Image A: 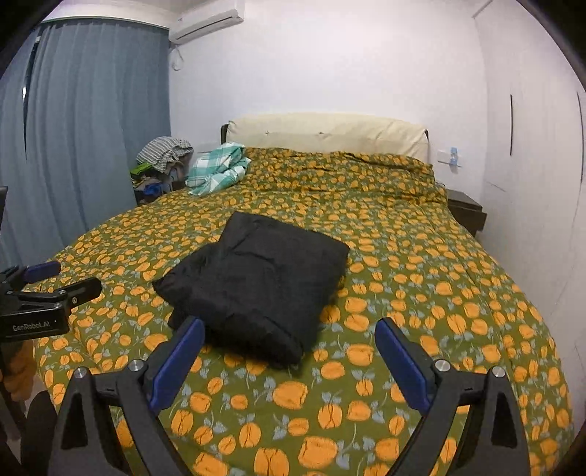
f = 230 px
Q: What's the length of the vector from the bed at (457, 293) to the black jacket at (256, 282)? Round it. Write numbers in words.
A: fifty-one centimetres
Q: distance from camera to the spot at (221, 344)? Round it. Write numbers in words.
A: thirty-eight centimetres
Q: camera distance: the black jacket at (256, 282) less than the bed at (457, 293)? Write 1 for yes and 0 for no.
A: 1
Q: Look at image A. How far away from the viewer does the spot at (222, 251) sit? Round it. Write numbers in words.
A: forty-two centimetres
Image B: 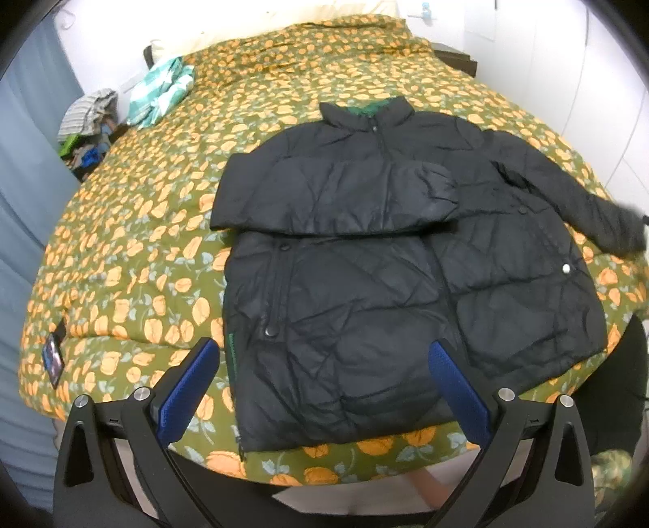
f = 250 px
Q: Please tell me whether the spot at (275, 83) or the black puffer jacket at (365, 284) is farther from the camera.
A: the spot at (275, 83)
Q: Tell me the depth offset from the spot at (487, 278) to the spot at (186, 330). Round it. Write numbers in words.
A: six centimetres
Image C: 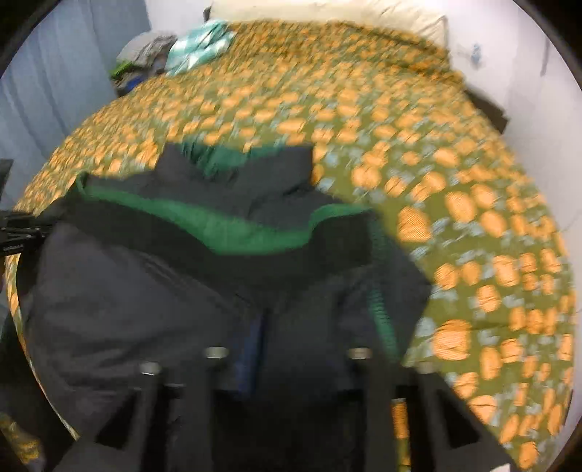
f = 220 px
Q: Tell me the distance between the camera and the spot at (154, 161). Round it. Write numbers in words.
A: thirty-six centimetres
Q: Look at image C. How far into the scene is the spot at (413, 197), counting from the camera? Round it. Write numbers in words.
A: twenty-seven centimetres
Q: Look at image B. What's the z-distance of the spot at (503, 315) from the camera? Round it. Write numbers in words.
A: twenty-one centimetres
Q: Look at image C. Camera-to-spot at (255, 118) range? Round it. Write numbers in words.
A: forty-one centimetres
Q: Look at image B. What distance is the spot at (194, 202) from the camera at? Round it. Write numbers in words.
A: forty-four centimetres
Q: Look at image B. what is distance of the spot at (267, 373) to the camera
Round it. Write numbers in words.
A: twenty-three centimetres
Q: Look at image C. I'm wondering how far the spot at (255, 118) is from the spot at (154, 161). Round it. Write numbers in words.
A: twenty-two centimetres
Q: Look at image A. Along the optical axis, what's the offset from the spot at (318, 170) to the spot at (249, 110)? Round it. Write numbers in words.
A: thirty-two centimetres
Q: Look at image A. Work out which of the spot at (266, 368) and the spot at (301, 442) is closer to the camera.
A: the spot at (301, 442)
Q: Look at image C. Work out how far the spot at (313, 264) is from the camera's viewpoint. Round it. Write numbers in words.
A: twenty centimetres
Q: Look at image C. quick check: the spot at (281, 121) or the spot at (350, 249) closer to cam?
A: the spot at (350, 249)
